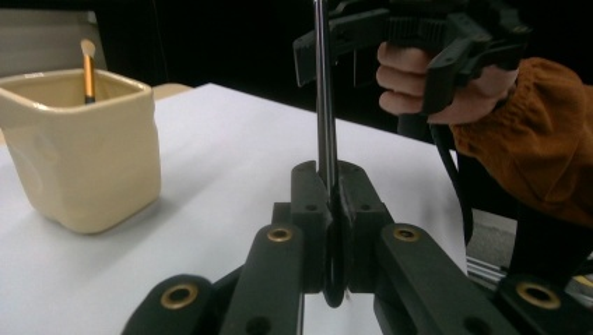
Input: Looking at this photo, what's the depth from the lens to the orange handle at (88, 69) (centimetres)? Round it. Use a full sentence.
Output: From where the picture was taken, the orange handle at (88, 69) is about 26 cm away.
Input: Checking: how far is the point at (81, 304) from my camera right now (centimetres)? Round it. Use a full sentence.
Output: In this image, the depth of the point at (81, 304) is roughly 19 cm.
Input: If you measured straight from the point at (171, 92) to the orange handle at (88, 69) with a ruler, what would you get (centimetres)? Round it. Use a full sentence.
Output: The estimated distance from the orange handle at (88, 69) to the point at (171, 92) is 37 cm.
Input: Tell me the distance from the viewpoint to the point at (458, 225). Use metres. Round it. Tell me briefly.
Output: The depth of the point at (458, 225) is 0.33 m.
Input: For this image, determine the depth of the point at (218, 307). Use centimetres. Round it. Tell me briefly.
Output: The depth of the point at (218, 307) is 6 cm.
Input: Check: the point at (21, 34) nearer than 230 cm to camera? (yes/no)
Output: yes
